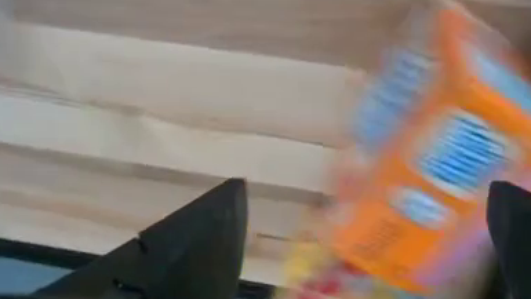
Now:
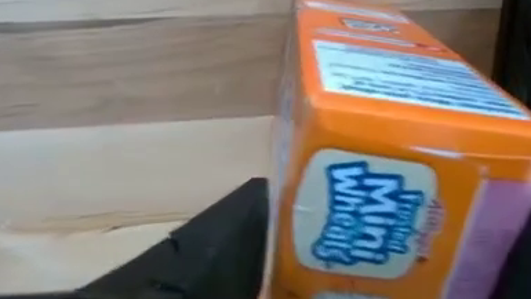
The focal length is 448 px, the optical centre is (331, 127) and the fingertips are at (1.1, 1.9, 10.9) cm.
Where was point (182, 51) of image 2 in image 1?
[305, 6]
